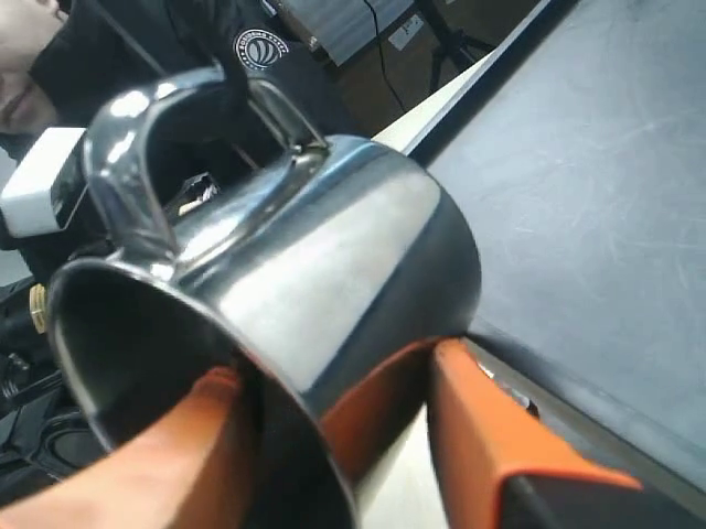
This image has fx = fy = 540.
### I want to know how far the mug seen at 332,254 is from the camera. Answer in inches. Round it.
4 inches

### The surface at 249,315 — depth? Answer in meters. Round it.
0.09 meters

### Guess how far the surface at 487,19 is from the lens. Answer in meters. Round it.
1.60 meters

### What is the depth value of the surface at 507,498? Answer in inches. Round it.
3 inches

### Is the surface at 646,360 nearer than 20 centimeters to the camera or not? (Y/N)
Y

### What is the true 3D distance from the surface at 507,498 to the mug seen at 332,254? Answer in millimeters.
49 millimeters

